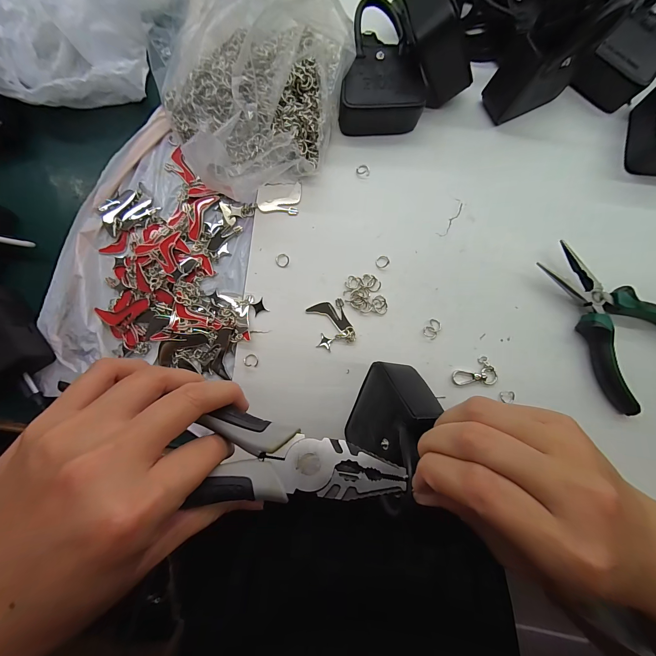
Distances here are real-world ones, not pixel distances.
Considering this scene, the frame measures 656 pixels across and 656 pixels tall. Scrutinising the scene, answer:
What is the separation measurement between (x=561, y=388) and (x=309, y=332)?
0.237m

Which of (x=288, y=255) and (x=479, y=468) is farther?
(x=288, y=255)

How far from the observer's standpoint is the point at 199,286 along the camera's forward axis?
272 millimetres

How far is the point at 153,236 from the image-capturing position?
0.897ft

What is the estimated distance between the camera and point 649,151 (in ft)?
0.911

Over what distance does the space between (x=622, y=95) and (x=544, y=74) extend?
11.0cm

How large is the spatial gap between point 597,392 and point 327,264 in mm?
273

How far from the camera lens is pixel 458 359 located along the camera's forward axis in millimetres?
271

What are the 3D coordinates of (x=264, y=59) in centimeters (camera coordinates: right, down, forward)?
(-5.7, -24.2, 26.8)

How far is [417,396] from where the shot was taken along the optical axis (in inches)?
7.71

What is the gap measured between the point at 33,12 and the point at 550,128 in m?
0.486

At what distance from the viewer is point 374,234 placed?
0.284m

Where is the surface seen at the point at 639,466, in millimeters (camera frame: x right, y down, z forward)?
(278, 124, 265)

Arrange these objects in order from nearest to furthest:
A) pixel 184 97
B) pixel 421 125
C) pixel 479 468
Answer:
pixel 479 468
pixel 184 97
pixel 421 125

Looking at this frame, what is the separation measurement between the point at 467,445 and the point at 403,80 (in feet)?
0.975

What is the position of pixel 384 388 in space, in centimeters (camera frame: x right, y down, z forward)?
(3.9, 4.2, 20.6)

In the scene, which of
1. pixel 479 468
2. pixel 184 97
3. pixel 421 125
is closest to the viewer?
pixel 479 468

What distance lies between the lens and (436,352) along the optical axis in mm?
272

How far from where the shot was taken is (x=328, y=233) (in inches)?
11.15

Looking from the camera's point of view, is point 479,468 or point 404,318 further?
point 404,318

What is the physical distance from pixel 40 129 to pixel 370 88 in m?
0.308

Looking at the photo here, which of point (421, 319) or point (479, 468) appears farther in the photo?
point (421, 319)

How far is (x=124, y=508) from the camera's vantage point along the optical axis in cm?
10.8
